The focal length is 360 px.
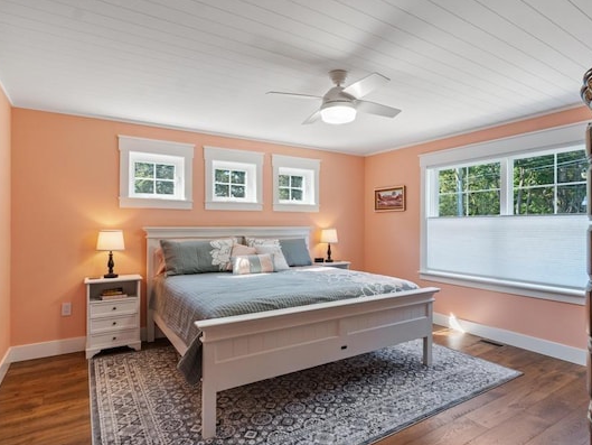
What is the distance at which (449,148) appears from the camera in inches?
173

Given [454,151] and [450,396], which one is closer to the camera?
[450,396]

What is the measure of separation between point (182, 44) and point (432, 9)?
1500 mm

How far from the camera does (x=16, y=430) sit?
2.25 metres

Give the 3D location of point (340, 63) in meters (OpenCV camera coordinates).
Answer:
(0.32, -1.11, 2.49)

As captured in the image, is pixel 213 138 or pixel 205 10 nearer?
pixel 205 10

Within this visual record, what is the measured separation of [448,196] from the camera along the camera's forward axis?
4.54m

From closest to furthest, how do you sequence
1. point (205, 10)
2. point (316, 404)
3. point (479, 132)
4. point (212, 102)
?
point (205, 10) < point (316, 404) < point (212, 102) < point (479, 132)

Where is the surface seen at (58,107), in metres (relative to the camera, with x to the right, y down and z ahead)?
(-2.26, -1.10, 3.51)

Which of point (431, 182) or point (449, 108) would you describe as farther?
point (431, 182)

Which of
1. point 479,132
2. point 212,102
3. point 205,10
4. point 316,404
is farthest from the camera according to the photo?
point 479,132

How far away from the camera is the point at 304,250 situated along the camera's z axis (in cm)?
458

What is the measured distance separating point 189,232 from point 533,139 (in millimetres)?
3838

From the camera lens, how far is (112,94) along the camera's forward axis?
3.18 metres

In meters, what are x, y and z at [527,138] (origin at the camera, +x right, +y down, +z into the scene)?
(2.41, -0.87, 3.61)

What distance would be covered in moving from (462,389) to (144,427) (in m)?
2.27

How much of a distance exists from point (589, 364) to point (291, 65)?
7.69 ft

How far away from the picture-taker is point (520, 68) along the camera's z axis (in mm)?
2549

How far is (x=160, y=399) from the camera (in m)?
2.59

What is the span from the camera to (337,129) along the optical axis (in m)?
4.19

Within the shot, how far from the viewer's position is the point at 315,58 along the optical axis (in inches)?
95.5

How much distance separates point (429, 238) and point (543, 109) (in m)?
1.94

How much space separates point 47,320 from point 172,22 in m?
3.10
